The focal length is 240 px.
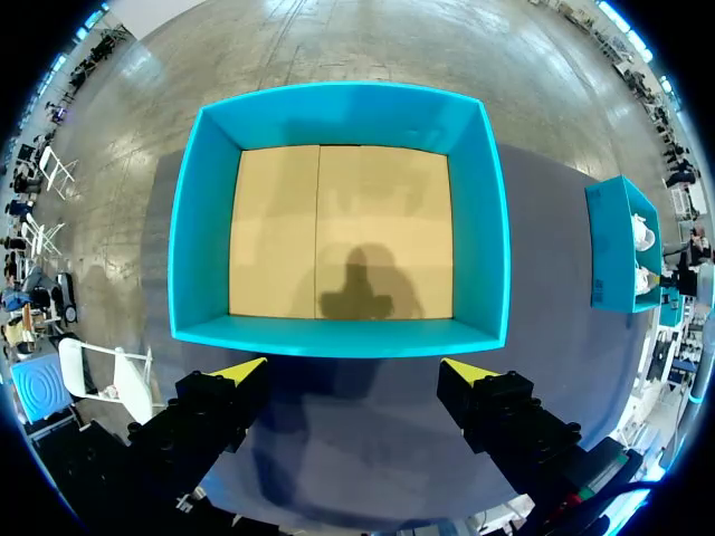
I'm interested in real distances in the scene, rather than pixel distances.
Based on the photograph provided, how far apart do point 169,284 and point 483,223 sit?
0.376 metres

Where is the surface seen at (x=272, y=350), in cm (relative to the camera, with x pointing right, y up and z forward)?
(-8.0, -7.3, 20.9)

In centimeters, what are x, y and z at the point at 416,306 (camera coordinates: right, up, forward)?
(9.1, -4.9, 34.3)

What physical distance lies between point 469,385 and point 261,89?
1.805 feet

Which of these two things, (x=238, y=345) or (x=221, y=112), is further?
(x=221, y=112)

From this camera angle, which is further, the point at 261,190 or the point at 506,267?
the point at 261,190

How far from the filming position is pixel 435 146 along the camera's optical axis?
0.326 m

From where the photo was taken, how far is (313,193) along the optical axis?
34.3 cm

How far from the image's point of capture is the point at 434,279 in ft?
1.128

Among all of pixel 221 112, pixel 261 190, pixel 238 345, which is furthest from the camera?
pixel 261 190

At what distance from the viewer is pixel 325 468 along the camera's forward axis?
34.6 centimetres

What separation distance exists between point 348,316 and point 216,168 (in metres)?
0.298

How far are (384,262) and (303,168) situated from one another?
197mm

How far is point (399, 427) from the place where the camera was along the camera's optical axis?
1.135ft

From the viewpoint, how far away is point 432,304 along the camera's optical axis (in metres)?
0.343

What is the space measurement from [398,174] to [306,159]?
0.486 feet

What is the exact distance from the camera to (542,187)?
1.144ft

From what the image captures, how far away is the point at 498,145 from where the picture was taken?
349 millimetres

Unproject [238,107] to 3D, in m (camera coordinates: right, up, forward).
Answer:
(-0.156, 0.222, 0.229)

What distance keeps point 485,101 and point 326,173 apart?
15.35 inches

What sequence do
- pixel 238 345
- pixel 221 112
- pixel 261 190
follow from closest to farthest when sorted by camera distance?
1. pixel 238 345
2. pixel 221 112
3. pixel 261 190

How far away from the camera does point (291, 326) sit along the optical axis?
29.3cm

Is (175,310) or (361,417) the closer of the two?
(175,310)
